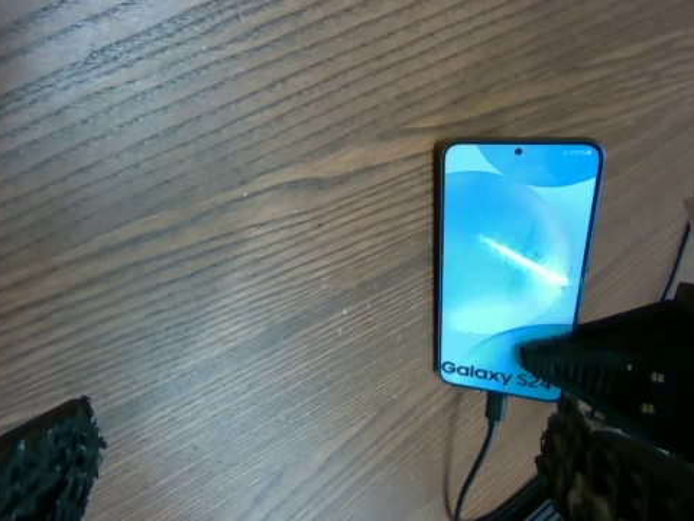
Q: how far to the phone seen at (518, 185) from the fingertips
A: approx. 18.6 centimetres
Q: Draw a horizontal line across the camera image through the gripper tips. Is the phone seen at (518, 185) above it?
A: yes
